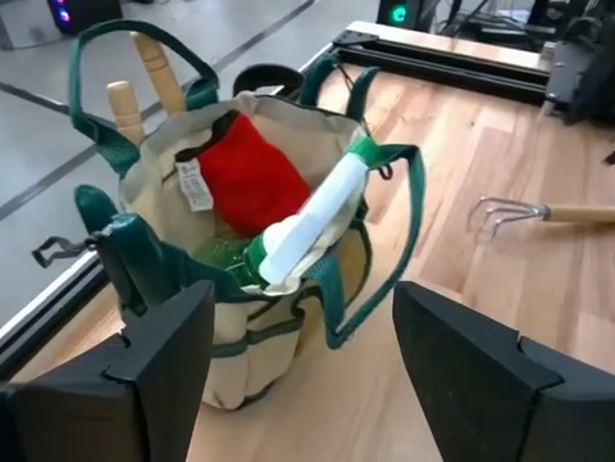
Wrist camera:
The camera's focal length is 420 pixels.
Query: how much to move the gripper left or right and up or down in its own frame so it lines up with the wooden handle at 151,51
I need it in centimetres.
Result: left 8.9, up 7.6
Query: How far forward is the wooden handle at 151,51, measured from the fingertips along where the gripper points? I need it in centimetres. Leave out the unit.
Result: 20.8
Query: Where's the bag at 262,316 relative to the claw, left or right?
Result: left
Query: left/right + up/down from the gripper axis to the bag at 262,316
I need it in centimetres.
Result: left 1.3, down 5.5
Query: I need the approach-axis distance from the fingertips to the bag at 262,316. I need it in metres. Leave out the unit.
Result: 0.087
